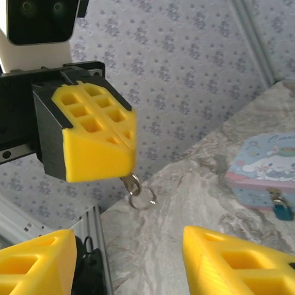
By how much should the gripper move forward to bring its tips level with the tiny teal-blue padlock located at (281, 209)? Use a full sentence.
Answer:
The approach depth from the fingertips to the tiny teal-blue padlock located at (281, 209) is about 239 millimeters.
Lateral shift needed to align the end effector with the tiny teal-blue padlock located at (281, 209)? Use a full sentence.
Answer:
The lateral shift required before the jaws line up with the tiny teal-blue padlock located at (281, 209) is 254 millimeters to the right.
